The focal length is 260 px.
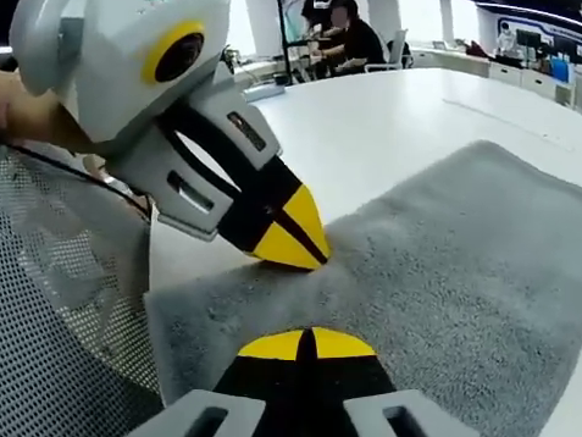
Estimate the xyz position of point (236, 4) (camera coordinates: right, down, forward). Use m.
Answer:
(-1.002, -3.747, 3.293)

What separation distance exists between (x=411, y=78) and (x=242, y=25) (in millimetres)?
4305

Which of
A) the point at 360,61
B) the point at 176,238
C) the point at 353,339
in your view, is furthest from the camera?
the point at 360,61

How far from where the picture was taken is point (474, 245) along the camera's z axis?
141 millimetres

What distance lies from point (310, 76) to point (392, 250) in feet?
7.679

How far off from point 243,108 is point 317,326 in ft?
0.406

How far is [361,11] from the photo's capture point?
10.218 ft

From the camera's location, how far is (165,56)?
0.062 m

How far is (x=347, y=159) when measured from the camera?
27.8 cm

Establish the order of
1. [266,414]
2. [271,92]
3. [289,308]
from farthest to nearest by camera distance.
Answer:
[271,92] → [289,308] → [266,414]

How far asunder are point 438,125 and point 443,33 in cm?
579.7

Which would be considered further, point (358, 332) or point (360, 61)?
point (360, 61)

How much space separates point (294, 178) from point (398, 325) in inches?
3.79

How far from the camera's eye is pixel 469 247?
0.141m

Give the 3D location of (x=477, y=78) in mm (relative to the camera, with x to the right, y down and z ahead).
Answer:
(718, -540, 692)

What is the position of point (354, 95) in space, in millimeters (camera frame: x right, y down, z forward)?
(142, -277, 524)

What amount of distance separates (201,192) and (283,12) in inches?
81.02

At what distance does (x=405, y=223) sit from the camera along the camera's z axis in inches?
6.55

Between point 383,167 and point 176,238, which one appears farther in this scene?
point 383,167

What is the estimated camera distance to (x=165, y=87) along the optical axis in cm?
7.9

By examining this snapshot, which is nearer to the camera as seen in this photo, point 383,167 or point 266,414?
point 266,414

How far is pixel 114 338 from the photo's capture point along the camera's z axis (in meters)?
0.126

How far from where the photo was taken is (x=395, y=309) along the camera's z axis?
0.121m
